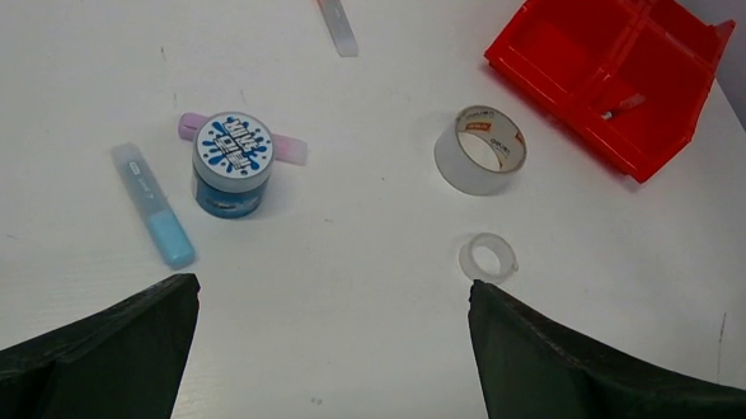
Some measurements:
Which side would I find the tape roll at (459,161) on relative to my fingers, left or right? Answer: For alignment with the tape roll at (459,161), the direction of travel is right.
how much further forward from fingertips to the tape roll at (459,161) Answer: Moving straight along its axis, the tool tip reaches the level of the tape roll at (459,161) after 28.9 centimeters.
